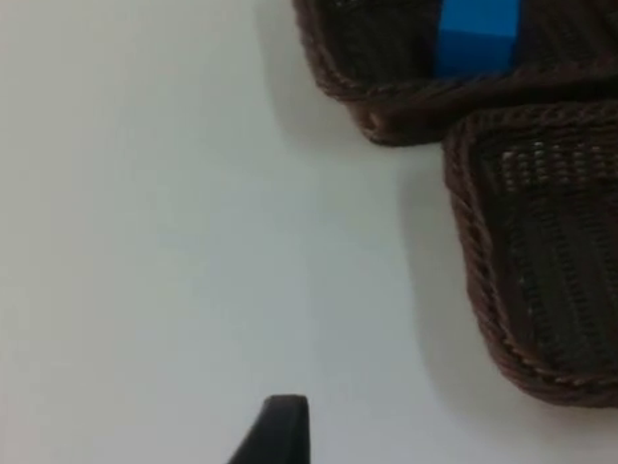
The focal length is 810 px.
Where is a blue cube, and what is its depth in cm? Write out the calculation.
Location: (479, 20)
Opposite edges: (438, 27), (516, 36)
Size in the image = √((516 - 438)² + (36 - 27)²) = 79 px
Physical size ≈ 5.0 cm
Depth = focal length · physical size / size in the image = 810 · 5.0 / 79 = 51.3 cm
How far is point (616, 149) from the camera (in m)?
0.49
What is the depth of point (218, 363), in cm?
44.7
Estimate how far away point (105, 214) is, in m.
0.52
